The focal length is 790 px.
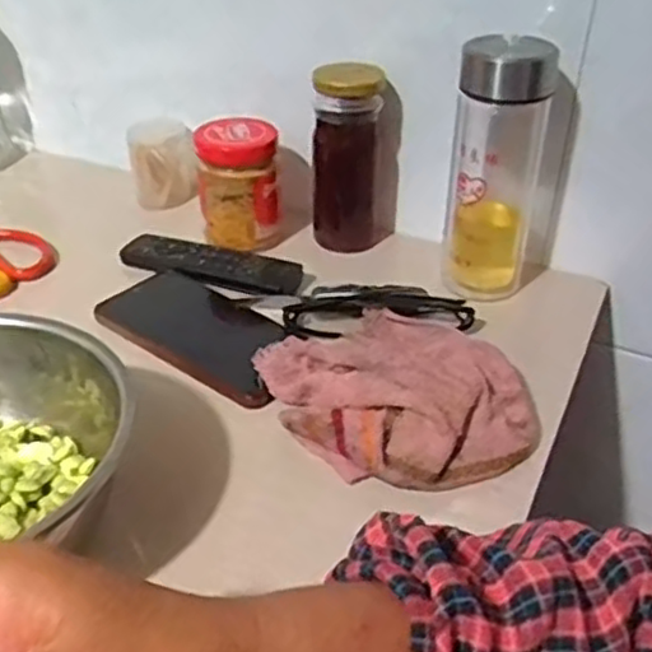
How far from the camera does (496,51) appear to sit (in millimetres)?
538

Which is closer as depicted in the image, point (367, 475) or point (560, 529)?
point (560, 529)

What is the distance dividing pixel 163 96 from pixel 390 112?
0.253 m

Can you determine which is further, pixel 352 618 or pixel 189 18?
pixel 189 18

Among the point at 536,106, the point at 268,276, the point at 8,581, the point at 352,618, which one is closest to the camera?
the point at 8,581

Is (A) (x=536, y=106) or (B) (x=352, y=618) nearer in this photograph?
(B) (x=352, y=618)

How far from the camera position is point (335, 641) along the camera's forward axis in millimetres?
278

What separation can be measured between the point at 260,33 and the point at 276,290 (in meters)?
0.244

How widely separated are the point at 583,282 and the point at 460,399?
0.242 meters

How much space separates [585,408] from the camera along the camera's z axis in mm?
742

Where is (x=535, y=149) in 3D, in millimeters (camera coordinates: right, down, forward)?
(155, -131, 587)

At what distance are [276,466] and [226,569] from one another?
0.081 m

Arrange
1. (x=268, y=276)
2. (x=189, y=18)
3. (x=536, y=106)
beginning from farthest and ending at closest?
(x=189, y=18)
(x=268, y=276)
(x=536, y=106)

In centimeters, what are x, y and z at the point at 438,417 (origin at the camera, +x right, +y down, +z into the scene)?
(6.5, 5.2, 45.3)

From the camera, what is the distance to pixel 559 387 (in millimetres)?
544

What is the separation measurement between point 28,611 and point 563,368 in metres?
0.411

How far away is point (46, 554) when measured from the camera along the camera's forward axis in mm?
252

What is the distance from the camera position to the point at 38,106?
2.694 ft

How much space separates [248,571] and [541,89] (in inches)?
14.51

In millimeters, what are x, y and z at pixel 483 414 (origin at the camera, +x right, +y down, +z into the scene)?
(95, 53, 475)

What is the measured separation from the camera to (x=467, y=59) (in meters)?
0.540

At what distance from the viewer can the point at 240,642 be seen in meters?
0.258

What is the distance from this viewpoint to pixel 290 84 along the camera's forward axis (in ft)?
2.360
